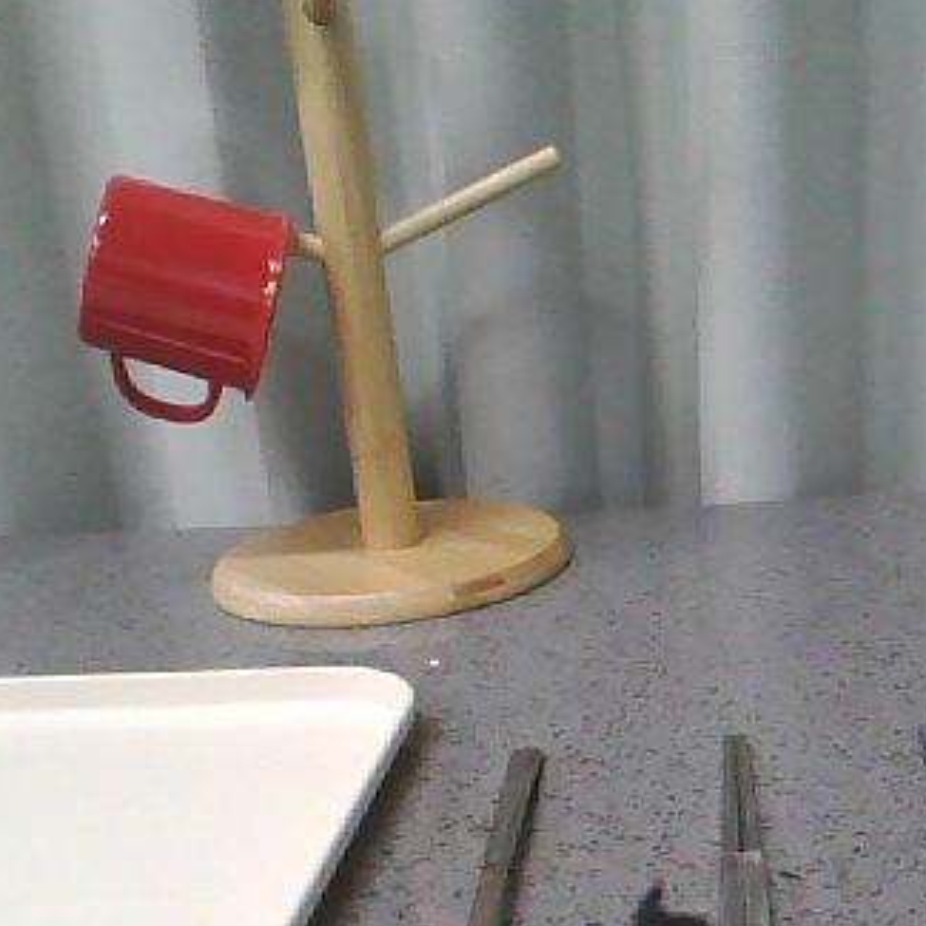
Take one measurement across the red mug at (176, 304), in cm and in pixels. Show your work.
Real size ≈ 6.6 cm
Opposite edges: (85, 283), (268, 326)
Size in pixels = sqrt((268 - 85)^2 + (326 - 283)^2) = 188 px
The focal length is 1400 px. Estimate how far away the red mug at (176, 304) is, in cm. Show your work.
Depth = focal length * real size / size in pixels = 1400 * 6.6 / 188 = 49.1 cm
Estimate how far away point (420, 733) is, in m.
0.44
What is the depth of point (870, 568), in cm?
56.1
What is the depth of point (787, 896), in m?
0.33
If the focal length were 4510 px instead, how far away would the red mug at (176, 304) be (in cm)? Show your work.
Depth = focal length * real size / size in pixels = 4510 * 6.6 / 188 = 158.3 cm
